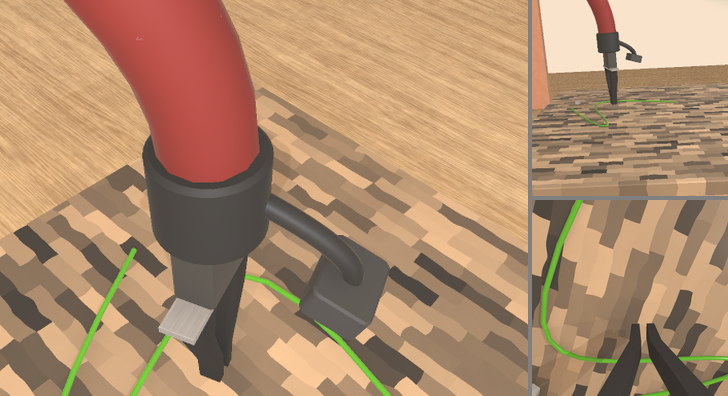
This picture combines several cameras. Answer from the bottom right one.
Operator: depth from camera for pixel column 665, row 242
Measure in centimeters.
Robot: 14.1
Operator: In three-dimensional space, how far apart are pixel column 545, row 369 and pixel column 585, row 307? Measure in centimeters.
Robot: 10.3
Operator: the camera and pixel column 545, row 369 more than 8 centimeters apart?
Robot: yes
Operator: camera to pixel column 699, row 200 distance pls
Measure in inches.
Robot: 5.1
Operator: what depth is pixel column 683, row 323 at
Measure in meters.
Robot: 0.168
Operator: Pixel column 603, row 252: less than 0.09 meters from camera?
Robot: no
